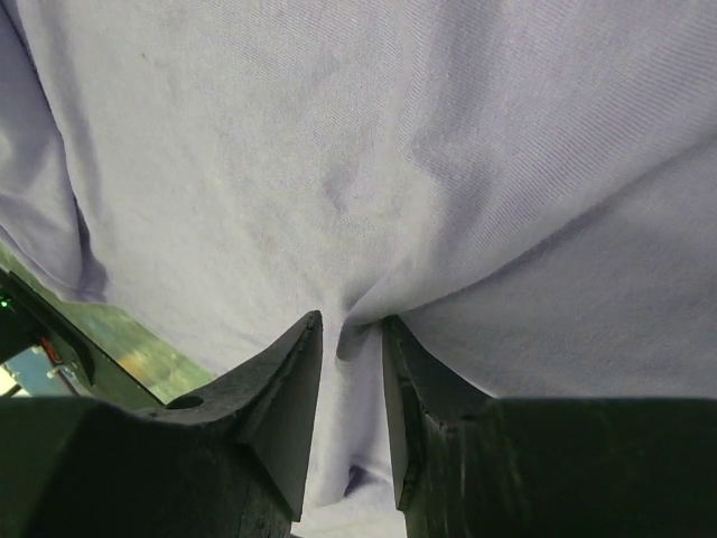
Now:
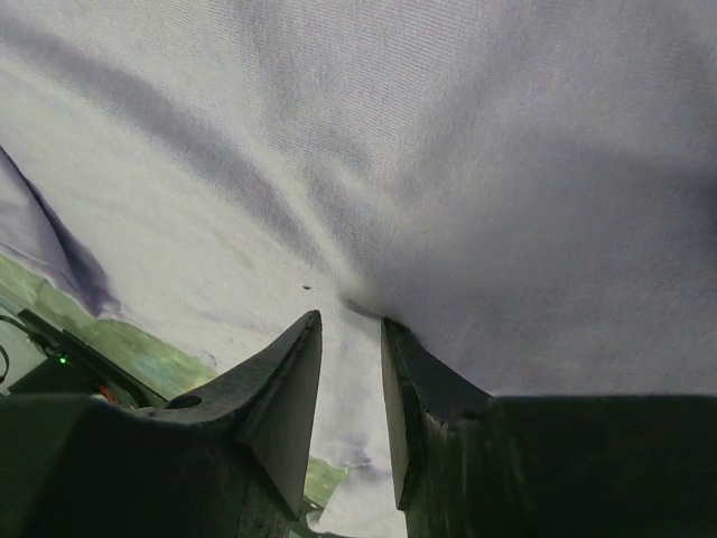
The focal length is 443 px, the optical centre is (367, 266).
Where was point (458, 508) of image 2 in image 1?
on the gripper
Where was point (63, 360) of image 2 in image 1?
[4, 304]
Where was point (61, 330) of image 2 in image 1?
[7, 271]
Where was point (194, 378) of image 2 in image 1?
[153, 341]
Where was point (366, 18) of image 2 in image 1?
out of view
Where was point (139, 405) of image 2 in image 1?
[86, 366]
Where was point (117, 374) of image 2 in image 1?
[64, 327]
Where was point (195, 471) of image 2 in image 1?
on the gripper
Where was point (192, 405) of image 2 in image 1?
on the gripper
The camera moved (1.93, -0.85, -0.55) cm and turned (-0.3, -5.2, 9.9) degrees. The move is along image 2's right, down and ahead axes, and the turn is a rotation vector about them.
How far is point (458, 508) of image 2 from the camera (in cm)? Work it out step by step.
In image 1: it moves with the camera, so can't triangulate
Depth: about 4.4 cm
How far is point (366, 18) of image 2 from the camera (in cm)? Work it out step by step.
In image 1: out of view, so can't triangulate
Depth: about 8.4 cm
